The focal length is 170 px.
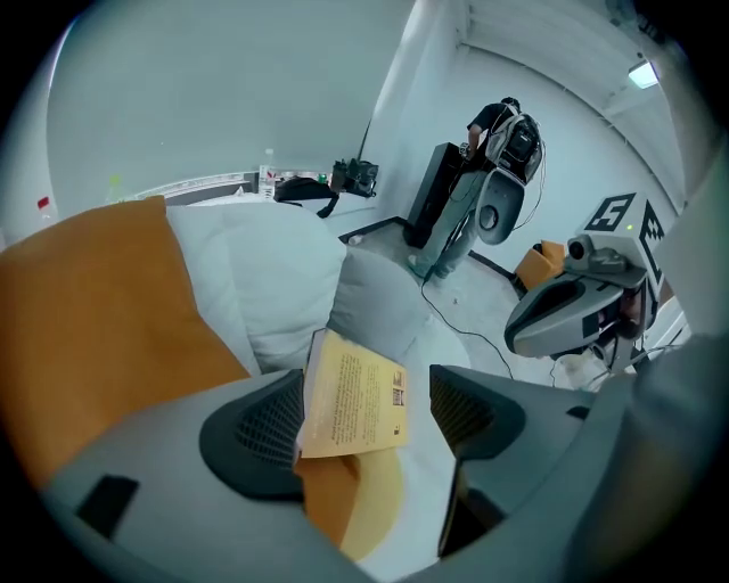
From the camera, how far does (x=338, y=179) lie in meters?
1.000

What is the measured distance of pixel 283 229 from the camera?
0.911 feet

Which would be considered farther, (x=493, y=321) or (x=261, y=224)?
(x=493, y=321)

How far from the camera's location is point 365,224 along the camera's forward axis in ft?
5.015

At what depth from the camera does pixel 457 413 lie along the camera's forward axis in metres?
0.060

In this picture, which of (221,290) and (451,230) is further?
(451,230)

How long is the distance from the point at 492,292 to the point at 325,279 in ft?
5.932

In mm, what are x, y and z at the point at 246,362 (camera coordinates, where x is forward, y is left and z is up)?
(260, 221, -135)

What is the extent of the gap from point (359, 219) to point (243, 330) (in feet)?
4.267

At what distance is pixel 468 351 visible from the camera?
0.870m

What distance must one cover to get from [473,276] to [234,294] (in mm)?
1961

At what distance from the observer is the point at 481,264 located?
80.77 inches

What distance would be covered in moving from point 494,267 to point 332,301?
2525 millimetres

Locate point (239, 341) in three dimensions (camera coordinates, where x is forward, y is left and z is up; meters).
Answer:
(0.249, 0.221, -0.090)

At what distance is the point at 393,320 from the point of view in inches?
14.75

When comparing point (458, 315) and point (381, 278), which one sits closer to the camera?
point (381, 278)

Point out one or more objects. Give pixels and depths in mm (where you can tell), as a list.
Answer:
- book [355, 392]: 239 mm
- person [501, 124]

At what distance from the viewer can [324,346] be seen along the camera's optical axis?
225mm
